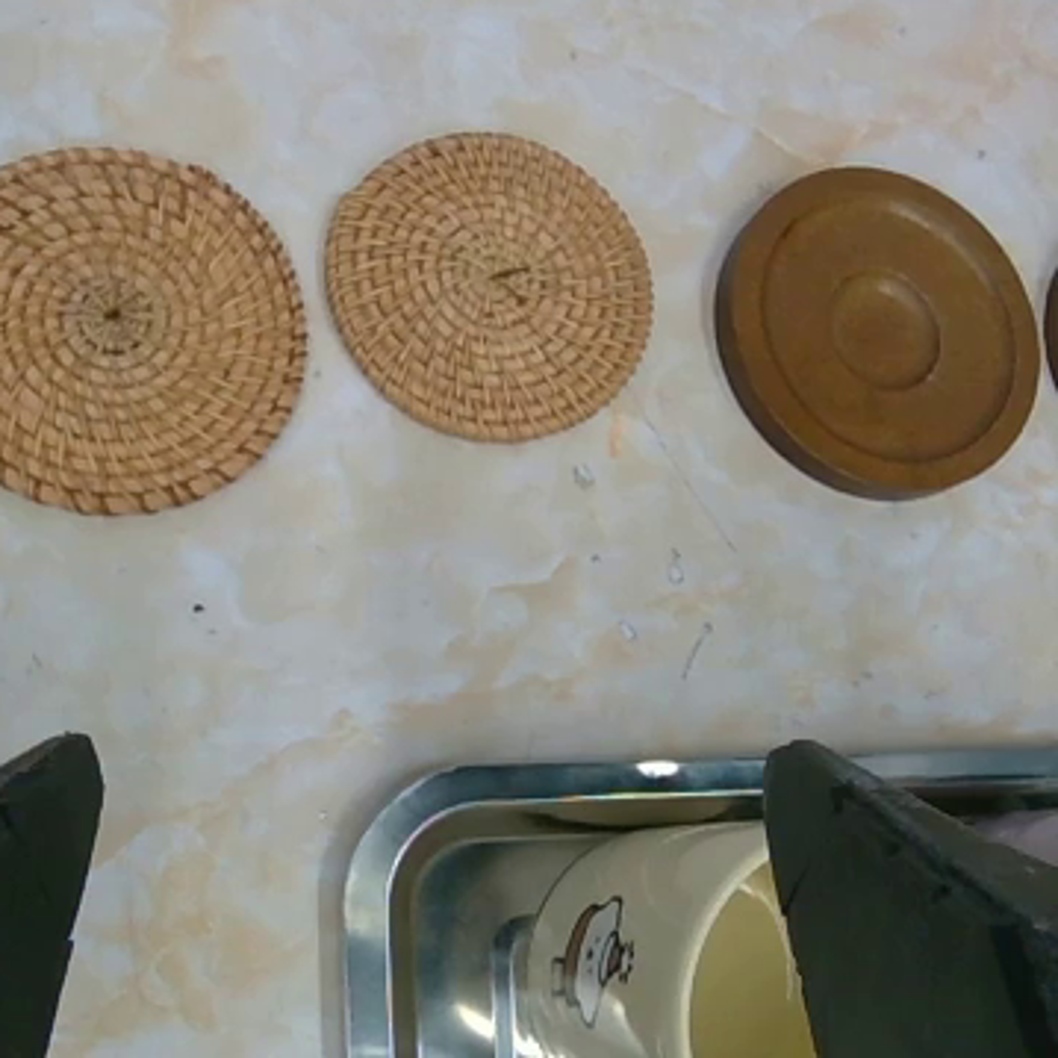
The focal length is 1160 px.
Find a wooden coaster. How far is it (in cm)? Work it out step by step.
Location: (876, 334)
Endpoints: (800, 181), (951, 484)
Span in pixels = √((951 - 800)² + (484 - 181)²) = 339 px
Real span ≈ 10.7 cm
Depth = focal length × real span / span in pixels = 1160 × 10.7 / 339 = 36.6 cm
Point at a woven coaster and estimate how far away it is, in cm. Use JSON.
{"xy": [104, 313], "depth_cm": 31.4}
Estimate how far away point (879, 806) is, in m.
0.12
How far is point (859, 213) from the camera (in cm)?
36.7
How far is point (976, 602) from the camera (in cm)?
36.0
